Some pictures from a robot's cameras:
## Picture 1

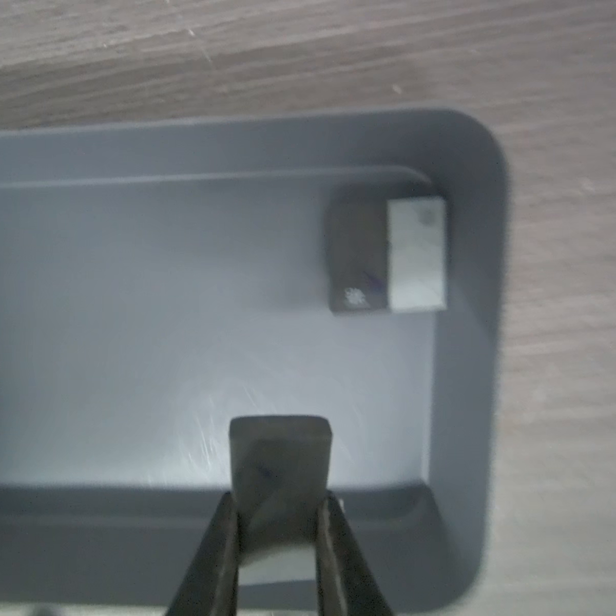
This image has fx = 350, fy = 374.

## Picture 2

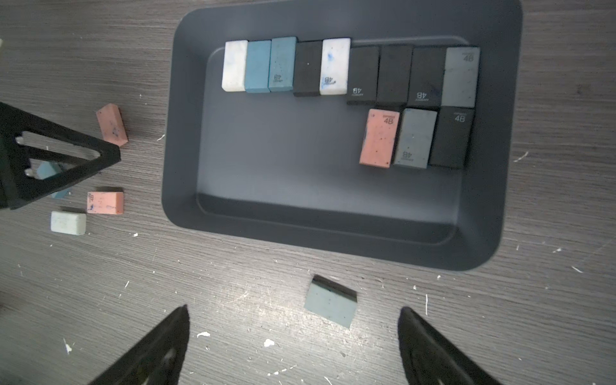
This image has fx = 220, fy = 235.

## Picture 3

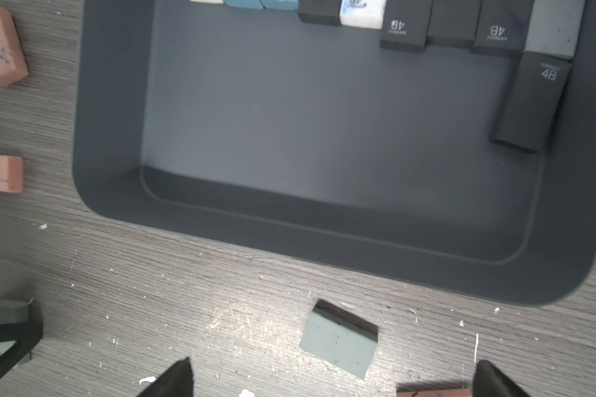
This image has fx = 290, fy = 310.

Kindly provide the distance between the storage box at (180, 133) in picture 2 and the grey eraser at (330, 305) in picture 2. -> About 20.9 cm.
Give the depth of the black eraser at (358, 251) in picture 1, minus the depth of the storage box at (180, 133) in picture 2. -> -6.1 cm.
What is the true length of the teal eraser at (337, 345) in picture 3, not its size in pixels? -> About 4.5 cm.
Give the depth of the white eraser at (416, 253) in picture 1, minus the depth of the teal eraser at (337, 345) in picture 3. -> -2.8 cm.
